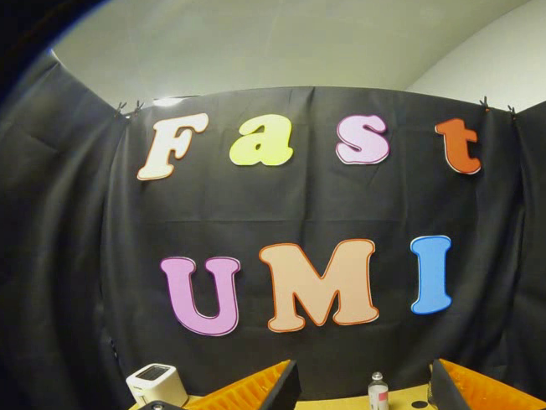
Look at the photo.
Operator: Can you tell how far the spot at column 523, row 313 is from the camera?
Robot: 499 mm
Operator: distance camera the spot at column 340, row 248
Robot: 767 mm
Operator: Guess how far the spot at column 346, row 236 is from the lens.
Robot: 783 mm
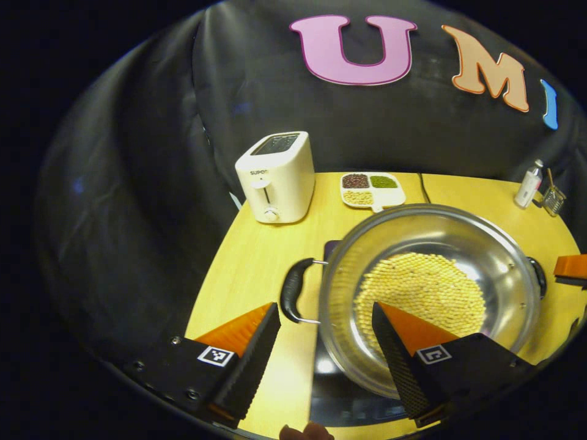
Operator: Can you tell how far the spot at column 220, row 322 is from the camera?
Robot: 268 mm
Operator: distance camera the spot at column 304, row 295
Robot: 289 mm
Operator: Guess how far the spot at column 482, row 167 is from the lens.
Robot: 380 mm
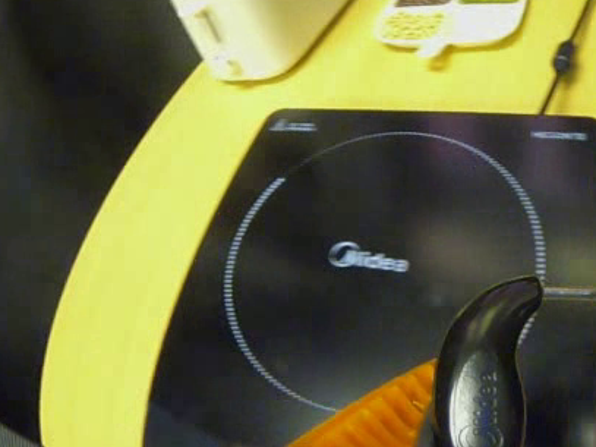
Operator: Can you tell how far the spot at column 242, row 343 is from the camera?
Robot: 276 mm
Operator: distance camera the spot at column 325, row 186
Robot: 307 mm
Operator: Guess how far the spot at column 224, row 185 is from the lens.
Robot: 434 mm
